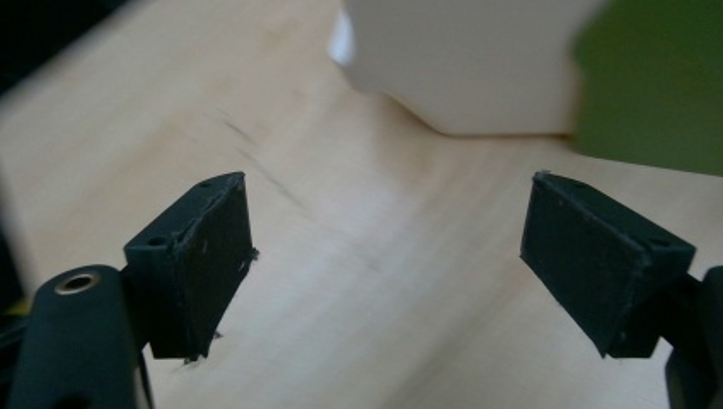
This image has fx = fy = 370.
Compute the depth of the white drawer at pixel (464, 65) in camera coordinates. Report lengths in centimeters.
15cm.
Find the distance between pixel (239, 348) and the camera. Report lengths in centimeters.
17cm.
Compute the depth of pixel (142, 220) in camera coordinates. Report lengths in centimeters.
23cm.
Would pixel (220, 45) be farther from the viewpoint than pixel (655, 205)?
Yes.
